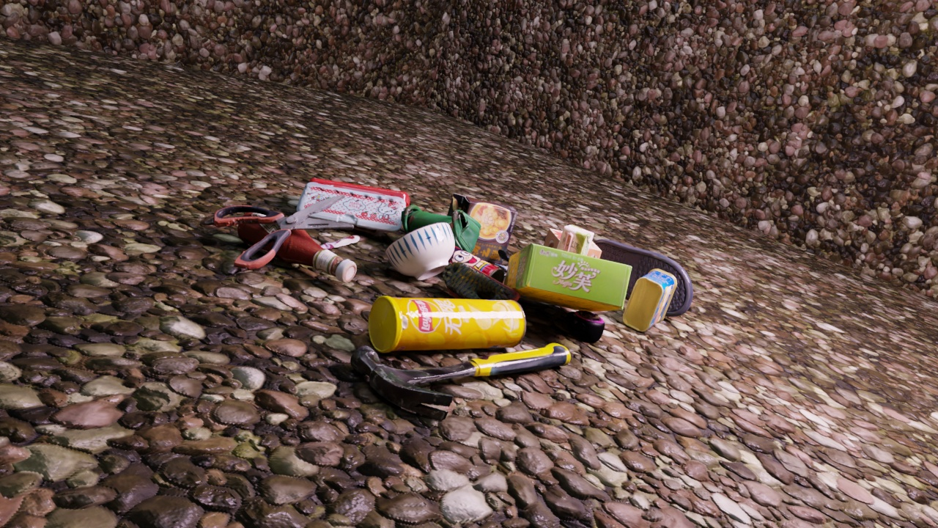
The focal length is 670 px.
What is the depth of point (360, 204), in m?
1.270
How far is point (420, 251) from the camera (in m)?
1.085
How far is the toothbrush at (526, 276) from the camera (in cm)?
126.2
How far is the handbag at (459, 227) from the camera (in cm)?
124.2
